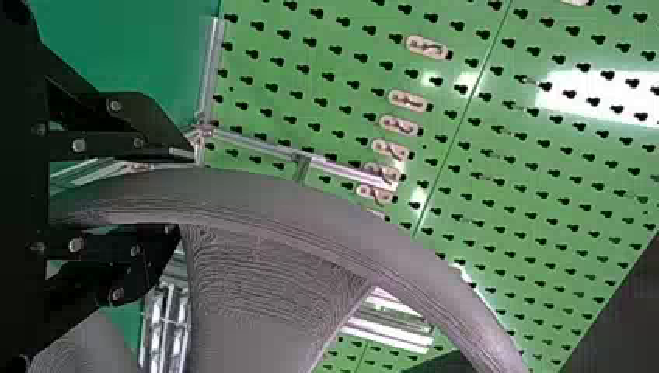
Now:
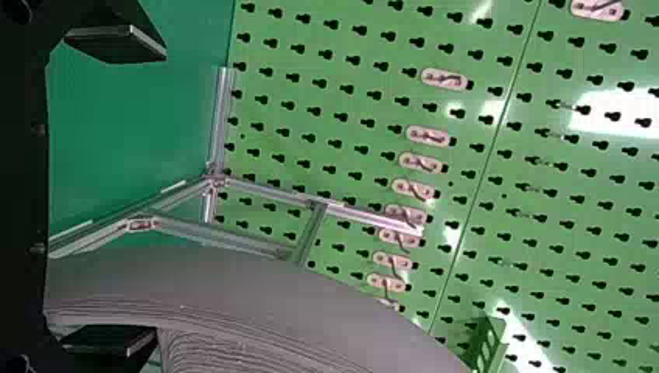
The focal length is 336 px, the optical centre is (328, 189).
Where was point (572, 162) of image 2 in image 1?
[531, 133]
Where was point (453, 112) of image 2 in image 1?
[431, 80]
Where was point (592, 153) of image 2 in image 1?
[549, 126]
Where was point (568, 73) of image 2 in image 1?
[536, 51]
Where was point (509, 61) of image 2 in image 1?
[486, 35]
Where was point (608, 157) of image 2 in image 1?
[561, 131]
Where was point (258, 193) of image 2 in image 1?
[246, 145]
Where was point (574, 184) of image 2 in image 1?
[530, 152]
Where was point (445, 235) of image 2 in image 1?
[415, 193]
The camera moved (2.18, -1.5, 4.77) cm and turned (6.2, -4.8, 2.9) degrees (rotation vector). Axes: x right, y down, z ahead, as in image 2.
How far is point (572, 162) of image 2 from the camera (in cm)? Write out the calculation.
Match in image 1: (531, 133)
Lens distortion: small
Without the rotation = (531, 133) rotated by (-6.2, 4.8, -2.9) degrees = (566, 156)
Parallax in x = 566 − 572 = -6 px, too small to triangulate
Estimated depth ≈ 58.4 cm
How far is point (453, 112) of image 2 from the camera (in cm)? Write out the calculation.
Match in image 1: (431, 80)
Lens distortion: small
Without the rotation = (431, 80) rotated by (-6.2, 4.8, -2.9) degrees = (454, 111)
Parallax in x = 454 − 453 = 1 px, too small to triangulate
Estimated depth ≈ 59.3 cm
